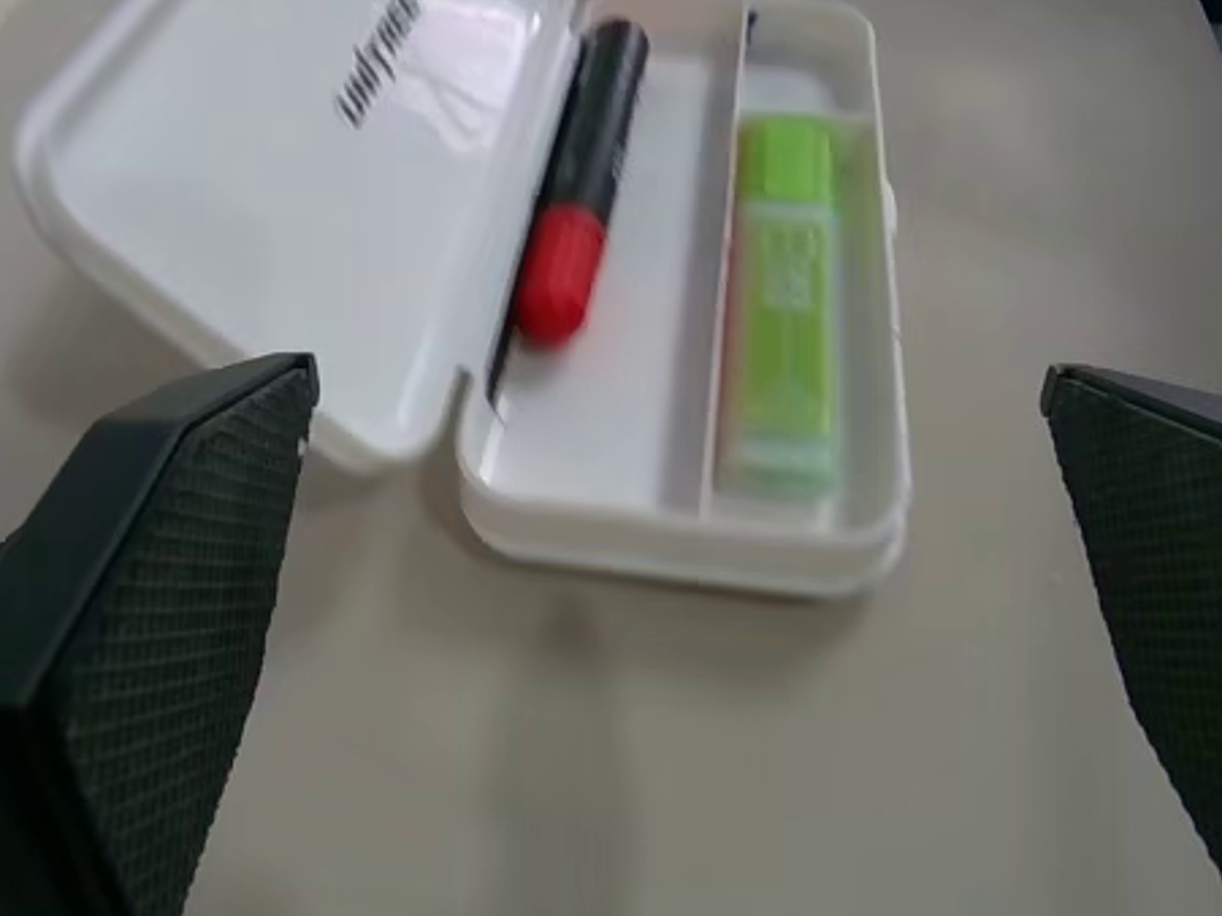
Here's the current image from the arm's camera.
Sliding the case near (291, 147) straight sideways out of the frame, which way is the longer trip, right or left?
right
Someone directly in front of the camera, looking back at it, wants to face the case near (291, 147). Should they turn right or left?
right
